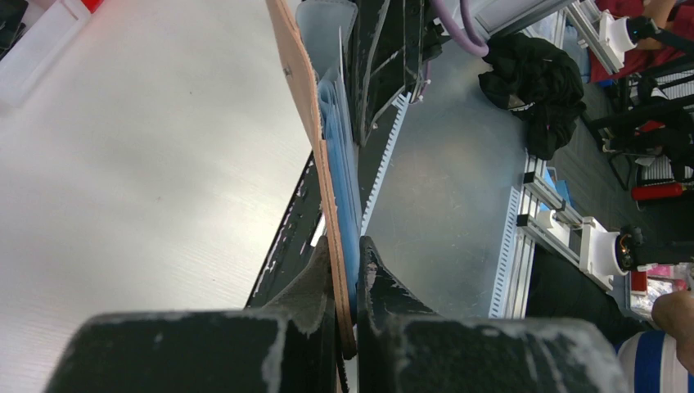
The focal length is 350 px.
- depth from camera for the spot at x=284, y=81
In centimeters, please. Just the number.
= 50
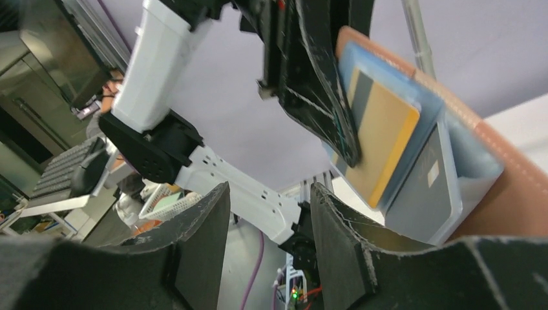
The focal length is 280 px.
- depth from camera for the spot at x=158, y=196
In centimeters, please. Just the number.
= 103
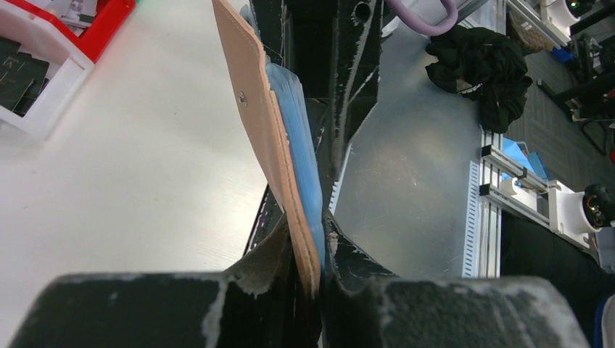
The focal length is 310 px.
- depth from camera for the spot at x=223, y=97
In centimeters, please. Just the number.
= 51
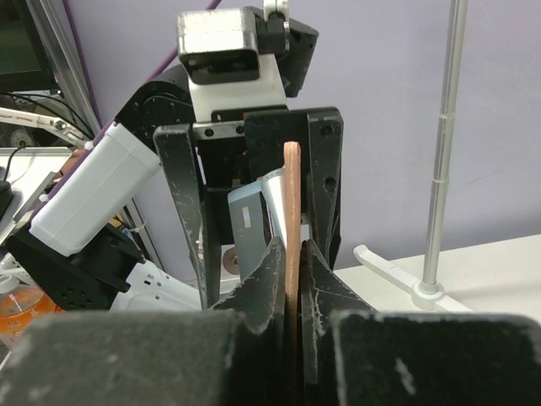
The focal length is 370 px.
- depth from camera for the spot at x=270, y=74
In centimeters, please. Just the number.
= 22
